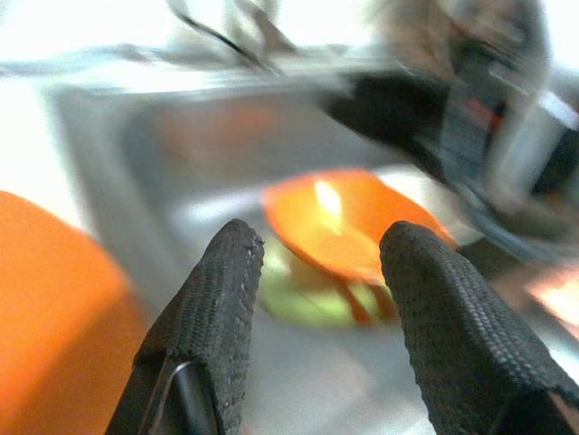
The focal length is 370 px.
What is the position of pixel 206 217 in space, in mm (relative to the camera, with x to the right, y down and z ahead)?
(-106, -3, 455)

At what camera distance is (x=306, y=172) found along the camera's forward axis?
1.784 ft

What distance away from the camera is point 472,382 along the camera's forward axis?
0.060 metres

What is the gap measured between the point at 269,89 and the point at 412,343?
0.439 m

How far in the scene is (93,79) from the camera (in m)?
0.425

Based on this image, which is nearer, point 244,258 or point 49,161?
point 244,258

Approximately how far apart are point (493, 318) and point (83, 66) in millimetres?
495

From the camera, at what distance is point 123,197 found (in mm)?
257

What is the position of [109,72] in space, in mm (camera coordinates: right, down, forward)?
(-220, -178, 435)

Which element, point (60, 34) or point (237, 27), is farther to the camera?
point (237, 27)

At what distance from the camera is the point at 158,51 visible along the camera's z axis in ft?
1.529

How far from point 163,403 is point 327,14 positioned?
62.8 centimetres

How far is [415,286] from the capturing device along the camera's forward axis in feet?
0.266

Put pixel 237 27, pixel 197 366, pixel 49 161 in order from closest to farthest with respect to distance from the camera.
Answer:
1. pixel 197 366
2. pixel 49 161
3. pixel 237 27

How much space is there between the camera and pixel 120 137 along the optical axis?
1.092 feet

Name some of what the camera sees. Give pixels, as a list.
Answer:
- orange bowl (347, 222)

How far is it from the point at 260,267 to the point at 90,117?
338 mm

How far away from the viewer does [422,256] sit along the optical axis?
8.0 cm
